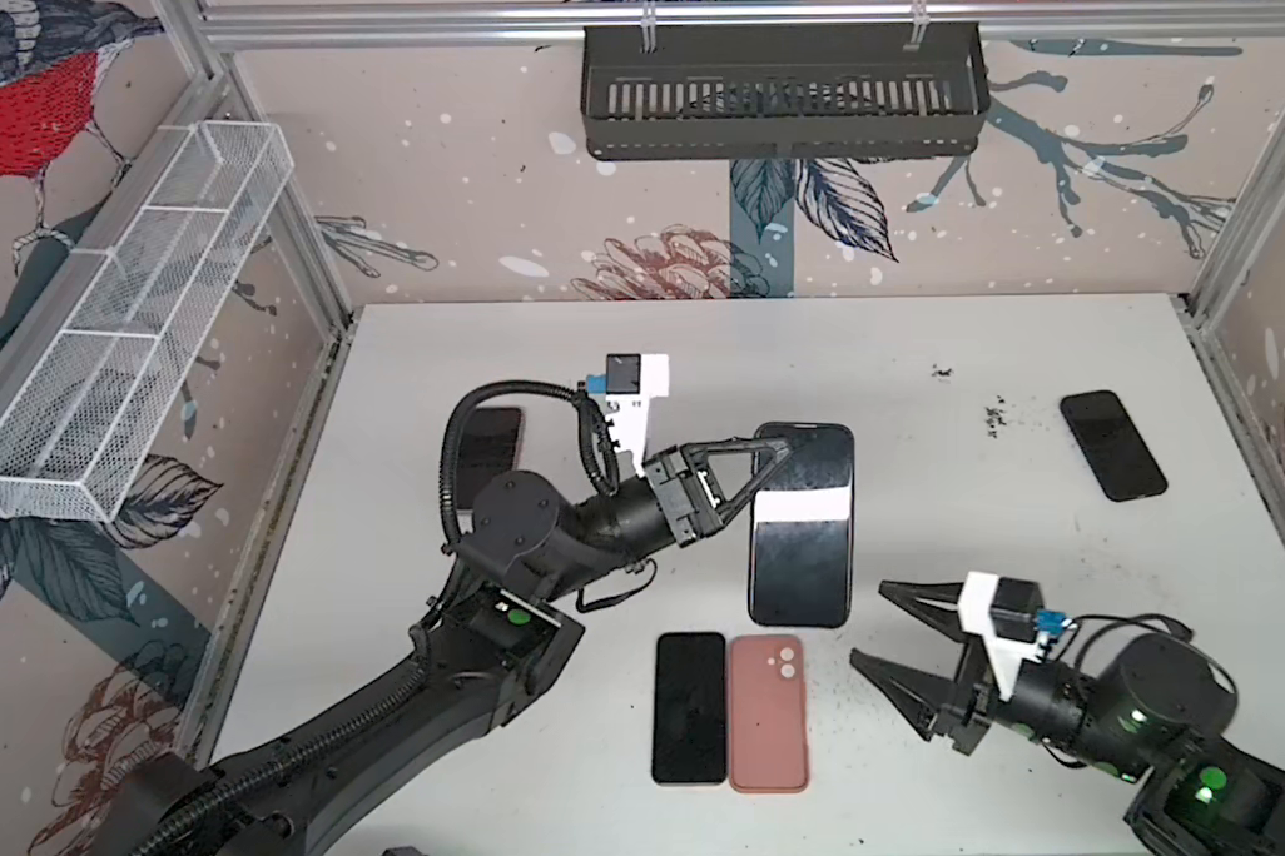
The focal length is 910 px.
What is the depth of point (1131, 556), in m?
1.006
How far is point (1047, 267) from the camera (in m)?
1.242
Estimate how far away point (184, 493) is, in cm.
95.8
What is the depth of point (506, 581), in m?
0.565
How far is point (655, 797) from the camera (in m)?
0.842
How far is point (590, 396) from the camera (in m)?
0.672
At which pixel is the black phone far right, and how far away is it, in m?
(1115, 448), 1.089 m
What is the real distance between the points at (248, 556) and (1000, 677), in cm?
86.8
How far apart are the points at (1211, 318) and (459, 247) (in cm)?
104.7
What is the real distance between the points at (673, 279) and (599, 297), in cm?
11.0
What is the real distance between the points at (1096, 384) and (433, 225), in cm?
88.5
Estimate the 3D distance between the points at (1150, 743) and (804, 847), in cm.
36.0
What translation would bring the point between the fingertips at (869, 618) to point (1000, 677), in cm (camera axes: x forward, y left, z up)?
-7.2, -7.6, -2.1
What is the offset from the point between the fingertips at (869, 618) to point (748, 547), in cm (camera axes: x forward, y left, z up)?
-1.8, 9.1, 5.7
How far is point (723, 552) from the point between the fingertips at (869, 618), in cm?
12.3
